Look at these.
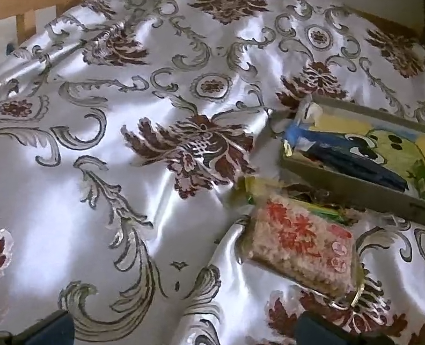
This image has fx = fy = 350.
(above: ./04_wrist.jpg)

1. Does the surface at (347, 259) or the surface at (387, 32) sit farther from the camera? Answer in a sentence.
For the surface at (347, 259) versus the surface at (387, 32), the deeper object is the surface at (387, 32).
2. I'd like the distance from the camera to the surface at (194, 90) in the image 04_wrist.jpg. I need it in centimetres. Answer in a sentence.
The surface at (194, 90) in the image 04_wrist.jpg sits 53.2 cm from the camera.
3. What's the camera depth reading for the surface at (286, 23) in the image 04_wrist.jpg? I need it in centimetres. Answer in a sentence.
Along the camera's viewing axis, the surface at (286, 23) in the image 04_wrist.jpg is 68.3 cm out.
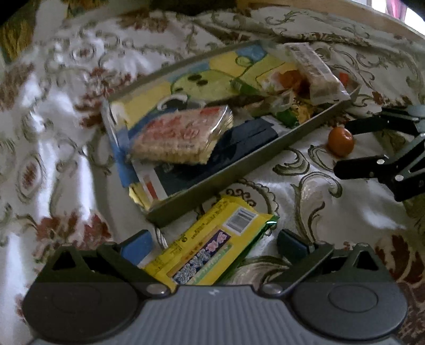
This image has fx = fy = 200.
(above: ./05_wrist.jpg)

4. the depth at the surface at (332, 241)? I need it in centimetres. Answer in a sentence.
The camera sees the surface at (332, 241) at a depth of 14.3 cm.
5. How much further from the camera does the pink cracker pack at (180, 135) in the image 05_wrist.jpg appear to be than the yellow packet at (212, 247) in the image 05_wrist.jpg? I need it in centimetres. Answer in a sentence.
The offset in depth of the pink cracker pack at (180, 135) in the image 05_wrist.jpg relative to the yellow packet at (212, 247) in the image 05_wrist.jpg is 3.9 cm.
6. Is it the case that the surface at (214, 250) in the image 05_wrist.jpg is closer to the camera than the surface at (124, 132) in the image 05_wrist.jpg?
Yes
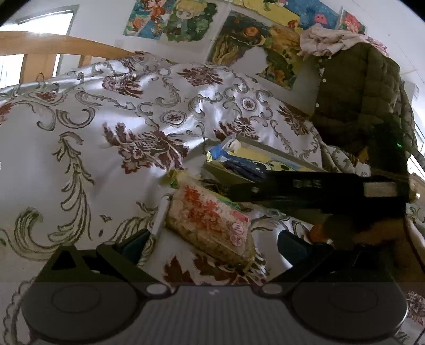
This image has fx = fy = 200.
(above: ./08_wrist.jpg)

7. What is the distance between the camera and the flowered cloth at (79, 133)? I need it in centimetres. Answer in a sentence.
The camera depth at the flowered cloth at (79, 133) is 21.6 cm.
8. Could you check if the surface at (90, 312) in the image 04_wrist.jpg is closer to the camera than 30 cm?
Yes
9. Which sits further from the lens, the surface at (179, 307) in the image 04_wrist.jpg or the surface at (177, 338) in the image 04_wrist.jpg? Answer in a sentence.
Between the surface at (177, 338) in the image 04_wrist.jpg and the surface at (179, 307) in the image 04_wrist.jpg, the more distant from the lens is the surface at (179, 307) in the image 04_wrist.jpg.
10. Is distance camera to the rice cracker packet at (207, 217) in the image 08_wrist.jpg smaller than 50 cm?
Yes
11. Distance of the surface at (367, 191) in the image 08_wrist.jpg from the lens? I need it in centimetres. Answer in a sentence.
The photo places the surface at (367, 191) in the image 08_wrist.jpg at a depth of 13.2 cm.
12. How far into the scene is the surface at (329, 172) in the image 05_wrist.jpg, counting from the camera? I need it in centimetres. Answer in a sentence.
Along the camera's viewing axis, the surface at (329, 172) in the image 05_wrist.jpg is 18.1 cm out.
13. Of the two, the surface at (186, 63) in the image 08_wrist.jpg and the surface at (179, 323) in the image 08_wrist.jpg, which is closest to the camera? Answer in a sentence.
Of the surface at (186, 63) in the image 08_wrist.jpg and the surface at (179, 323) in the image 08_wrist.jpg, the lower depth value goes to the surface at (179, 323) in the image 08_wrist.jpg.
